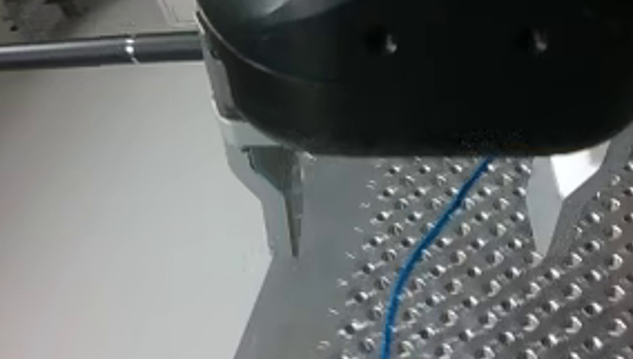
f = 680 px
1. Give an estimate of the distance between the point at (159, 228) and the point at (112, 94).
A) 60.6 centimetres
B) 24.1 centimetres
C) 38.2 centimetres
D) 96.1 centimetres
A)
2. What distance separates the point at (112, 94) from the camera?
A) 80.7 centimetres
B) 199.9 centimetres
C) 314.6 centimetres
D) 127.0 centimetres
B)
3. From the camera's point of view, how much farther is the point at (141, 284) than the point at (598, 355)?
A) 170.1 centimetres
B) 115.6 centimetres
B)
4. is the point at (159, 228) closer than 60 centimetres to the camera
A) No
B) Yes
A)
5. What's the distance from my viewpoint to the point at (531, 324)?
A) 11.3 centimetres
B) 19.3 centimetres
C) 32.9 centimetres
C)
